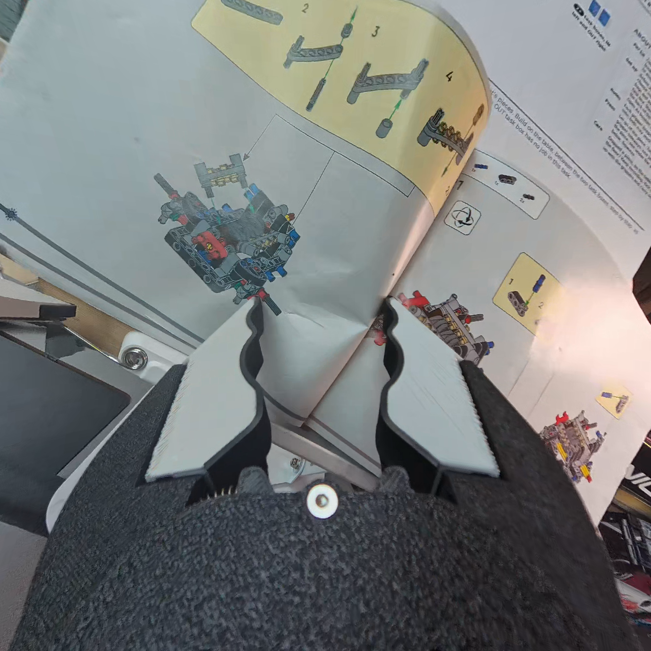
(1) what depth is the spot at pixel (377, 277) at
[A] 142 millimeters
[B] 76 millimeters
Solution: A
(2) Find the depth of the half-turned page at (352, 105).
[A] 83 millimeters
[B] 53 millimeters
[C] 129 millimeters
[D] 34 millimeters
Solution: C
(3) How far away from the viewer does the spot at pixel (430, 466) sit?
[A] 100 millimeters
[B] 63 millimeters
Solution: B
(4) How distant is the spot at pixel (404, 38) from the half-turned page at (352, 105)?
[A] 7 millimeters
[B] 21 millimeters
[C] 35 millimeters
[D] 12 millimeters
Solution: C
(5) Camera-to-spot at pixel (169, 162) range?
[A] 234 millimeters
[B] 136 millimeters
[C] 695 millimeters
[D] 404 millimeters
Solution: B
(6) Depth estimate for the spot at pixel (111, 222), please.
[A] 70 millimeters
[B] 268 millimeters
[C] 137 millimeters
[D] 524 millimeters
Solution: C
